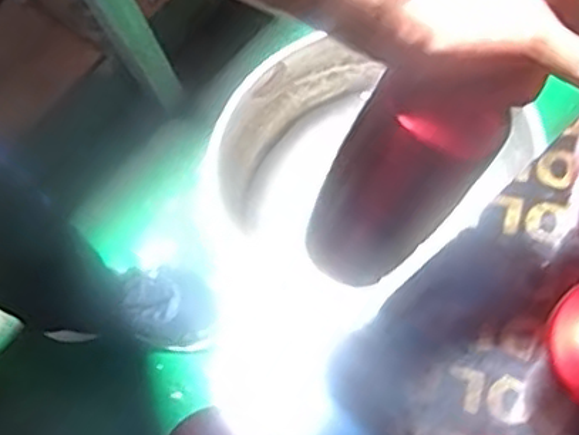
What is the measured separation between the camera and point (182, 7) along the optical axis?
114.3 cm

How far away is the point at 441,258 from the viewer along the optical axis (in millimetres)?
640

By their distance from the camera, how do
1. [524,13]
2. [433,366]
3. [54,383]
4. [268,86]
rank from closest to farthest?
1. [524,13]
2. [433,366]
3. [268,86]
4. [54,383]

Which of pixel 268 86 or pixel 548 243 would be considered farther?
pixel 268 86

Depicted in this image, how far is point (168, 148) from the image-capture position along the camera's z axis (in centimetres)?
107.8

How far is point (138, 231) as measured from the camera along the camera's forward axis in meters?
1.037

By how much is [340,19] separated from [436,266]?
0.955 ft

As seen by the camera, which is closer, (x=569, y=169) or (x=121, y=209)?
(x=569, y=169)

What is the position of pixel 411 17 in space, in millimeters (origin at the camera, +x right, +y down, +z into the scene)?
(59, -97, 397)

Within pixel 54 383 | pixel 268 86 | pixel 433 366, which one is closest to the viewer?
pixel 433 366

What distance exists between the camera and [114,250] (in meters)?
1.013

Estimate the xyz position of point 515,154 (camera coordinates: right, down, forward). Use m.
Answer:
(0.237, -0.065, 0.848)

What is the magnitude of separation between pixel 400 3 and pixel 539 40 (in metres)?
0.070

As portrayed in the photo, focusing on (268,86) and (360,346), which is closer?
(360,346)

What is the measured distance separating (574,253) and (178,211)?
57.6 cm

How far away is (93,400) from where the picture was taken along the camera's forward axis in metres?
0.982

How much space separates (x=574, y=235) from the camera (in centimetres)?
61.3

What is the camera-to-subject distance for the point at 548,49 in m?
0.397

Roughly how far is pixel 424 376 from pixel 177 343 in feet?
1.428

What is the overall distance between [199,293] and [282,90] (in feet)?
0.870

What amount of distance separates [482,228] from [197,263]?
1.568ft

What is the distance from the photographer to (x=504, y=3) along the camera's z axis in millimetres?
400

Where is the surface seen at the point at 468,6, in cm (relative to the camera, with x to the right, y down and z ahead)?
(8.7, -10.3, 39.9)
